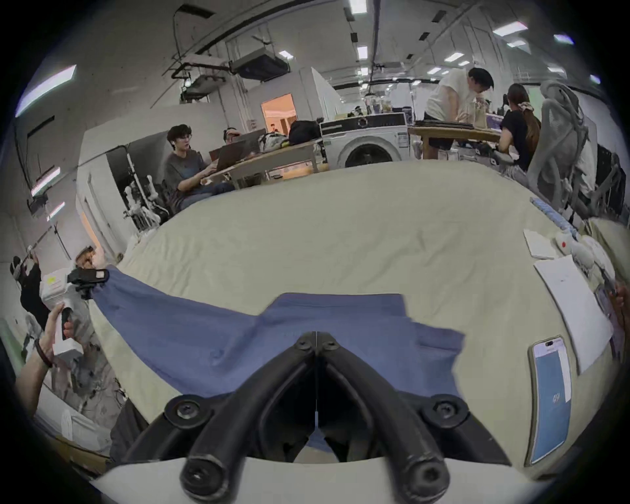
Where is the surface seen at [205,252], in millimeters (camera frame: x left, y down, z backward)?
(310, 1, -470)

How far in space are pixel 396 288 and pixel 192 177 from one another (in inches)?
71.44

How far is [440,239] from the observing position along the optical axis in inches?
11.41

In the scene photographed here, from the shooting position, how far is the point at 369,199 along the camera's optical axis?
0.51 m

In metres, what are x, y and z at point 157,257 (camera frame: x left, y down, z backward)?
(0.602, 0.021, -0.551)

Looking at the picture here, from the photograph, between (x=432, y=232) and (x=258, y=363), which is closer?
(x=258, y=363)

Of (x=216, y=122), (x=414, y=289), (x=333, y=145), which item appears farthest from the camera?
(x=216, y=122)

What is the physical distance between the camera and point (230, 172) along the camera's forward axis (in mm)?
1263

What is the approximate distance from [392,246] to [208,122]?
6.53 m

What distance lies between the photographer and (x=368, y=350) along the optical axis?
0.509ft

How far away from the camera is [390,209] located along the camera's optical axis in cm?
42.5

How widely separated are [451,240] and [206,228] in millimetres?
763

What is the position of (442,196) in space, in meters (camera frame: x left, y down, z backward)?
(-0.357, -0.156, -0.429)

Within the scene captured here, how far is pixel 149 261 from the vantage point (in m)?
0.55

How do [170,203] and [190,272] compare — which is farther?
[170,203]

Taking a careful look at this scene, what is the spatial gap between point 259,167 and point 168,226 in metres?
0.77

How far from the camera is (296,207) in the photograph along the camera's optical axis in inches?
23.00

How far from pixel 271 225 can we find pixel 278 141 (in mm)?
1023

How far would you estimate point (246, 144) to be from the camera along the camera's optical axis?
1.31m

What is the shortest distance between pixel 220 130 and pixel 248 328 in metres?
6.65

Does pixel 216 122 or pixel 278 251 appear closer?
pixel 278 251

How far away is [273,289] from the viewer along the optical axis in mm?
292

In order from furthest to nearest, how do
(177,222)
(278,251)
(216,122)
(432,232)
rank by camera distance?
(216,122) → (177,222) → (278,251) → (432,232)
